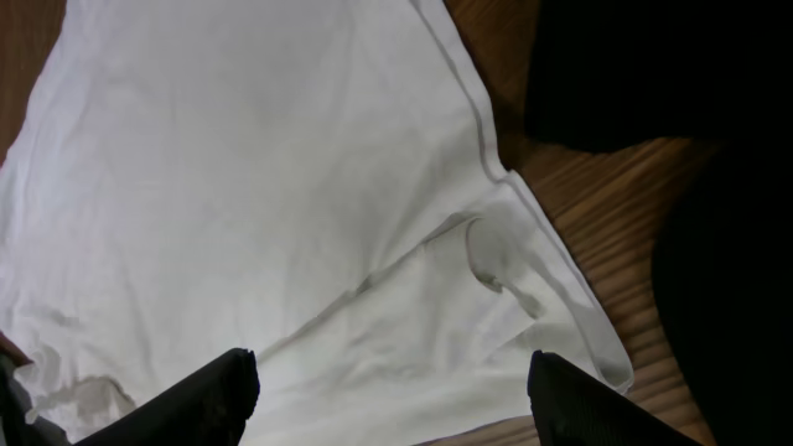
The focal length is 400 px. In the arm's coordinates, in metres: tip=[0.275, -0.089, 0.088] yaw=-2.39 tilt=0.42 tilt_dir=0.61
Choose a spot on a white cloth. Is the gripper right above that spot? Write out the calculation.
White cloth: pixel (252, 150)
Spot straight below the gripper: (484, 227)
Error right in the picture ~ -0.132 m
Error up in the picture ~ 0.022 m
Picture right, in the arm's axes = (cos(yaw), sin(yaw)) = (cos(-2.39), sin(-2.39)) = (-0.731, -0.683)
Picture up, in the arm's axes = (-sin(yaw), cos(yaw)) = (0.683, -0.731)
Move = error right * picture right + error up * picture up = -0.132 * (-0.731, -0.683) + 0.022 * (0.683, -0.731) = (0.112, 0.074) m
Goal = tip + move = (0.275, -0.089) + (0.112, 0.074) = (0.387, -0.015) m
Distance to move = sqrt(0.112**2 + 0.074**2) = 0.134 m
Lined up (within 0.02 m)? 0.134 >= 0.02, so no
